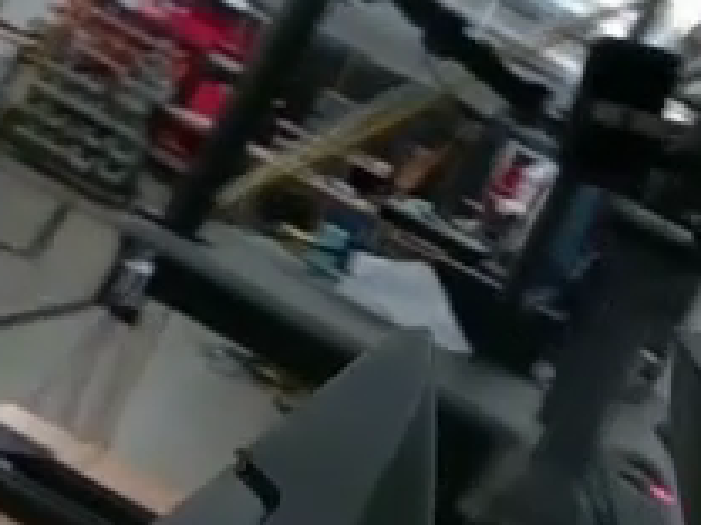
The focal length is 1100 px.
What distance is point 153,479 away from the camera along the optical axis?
905mm

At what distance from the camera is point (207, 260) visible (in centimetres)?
115.7

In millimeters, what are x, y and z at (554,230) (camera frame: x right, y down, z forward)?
(226, -36, 1186)

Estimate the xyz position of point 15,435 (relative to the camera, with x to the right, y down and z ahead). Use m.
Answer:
(-0.242, 0.125, 0.833)

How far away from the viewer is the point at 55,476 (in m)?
0.81

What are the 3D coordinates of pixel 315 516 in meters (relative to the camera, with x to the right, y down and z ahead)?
(-0.002, 0.015, 0.069)

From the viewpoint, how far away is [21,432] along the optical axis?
2.778 ft

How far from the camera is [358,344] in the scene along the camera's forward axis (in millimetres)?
1100

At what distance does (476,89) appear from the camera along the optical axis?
133.4 centimetres

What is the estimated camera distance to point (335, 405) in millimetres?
86

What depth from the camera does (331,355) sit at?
1107 mm

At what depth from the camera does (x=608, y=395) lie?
0.76 m
